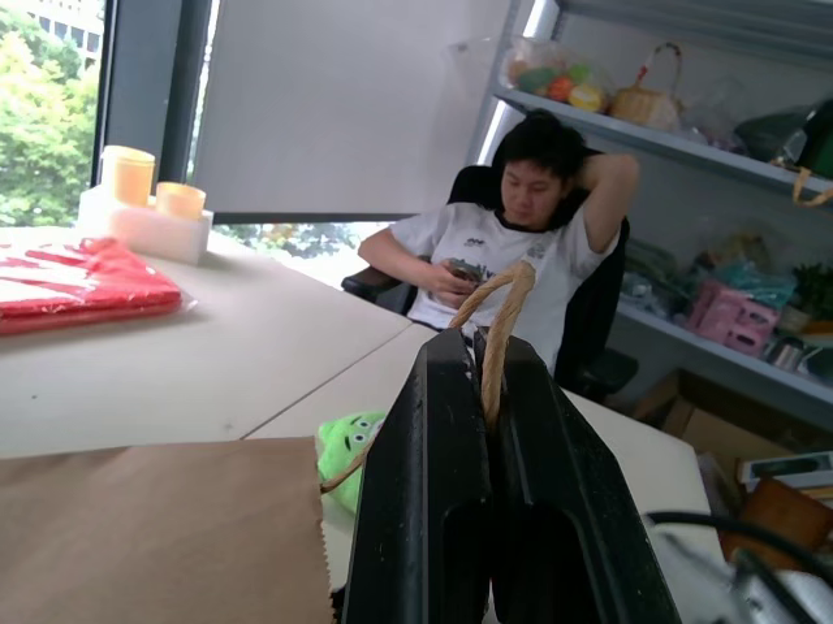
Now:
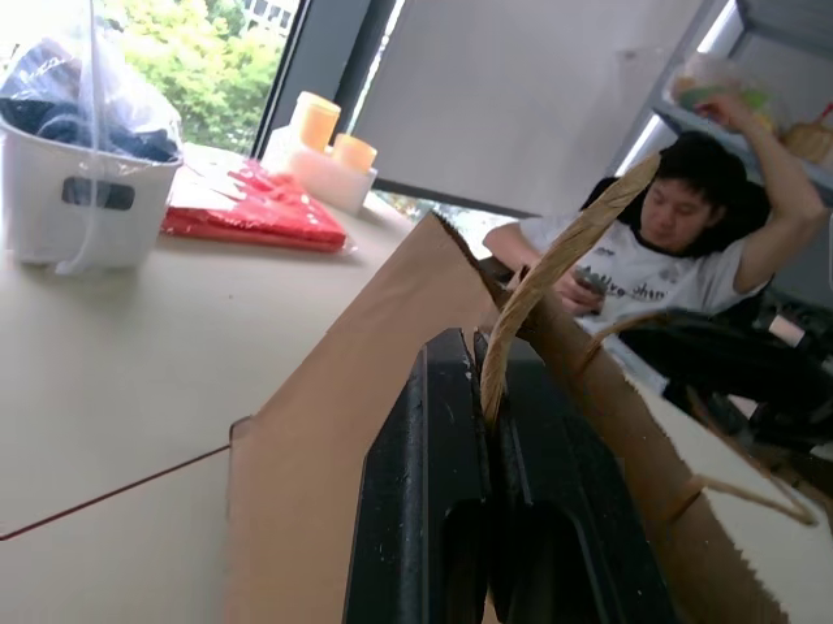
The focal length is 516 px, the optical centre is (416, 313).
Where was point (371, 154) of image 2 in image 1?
[200, 197]
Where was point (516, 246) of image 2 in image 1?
[391, 252]
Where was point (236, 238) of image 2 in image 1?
[43, 326]
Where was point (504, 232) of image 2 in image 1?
[376, 240]
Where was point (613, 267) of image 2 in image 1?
[485, 255]
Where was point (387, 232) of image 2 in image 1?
[236, 275]
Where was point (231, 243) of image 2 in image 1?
[37, 333]
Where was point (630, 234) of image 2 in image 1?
[495, 220]
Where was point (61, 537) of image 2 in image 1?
out of view
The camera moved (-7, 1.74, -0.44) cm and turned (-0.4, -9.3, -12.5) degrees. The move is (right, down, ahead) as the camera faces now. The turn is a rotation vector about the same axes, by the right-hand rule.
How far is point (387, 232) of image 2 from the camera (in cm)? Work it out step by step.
Match in image 1: (236, 275)
Lens distortion: small
With the camera's turn undone = (236, 275) rotated by (0.4, 9.3, 12.5) degrees = (337, 245)
Shift in x = 337 - 387 = -50 px
Pixels from centre = 337 - 416 = -79 px
Depth = (focal length · move right - pixels from centre · move ahead) / shift = (516 · (-7) - (-79) · (-0.44)) / (-50) = (-3612 - 34.76) / (-50) = -3646.76 / (-50) = 72.9 cm
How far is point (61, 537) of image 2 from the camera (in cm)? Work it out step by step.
Match in image 1: out of view, so can't triangulate
Depth ≈ 19.7 cm
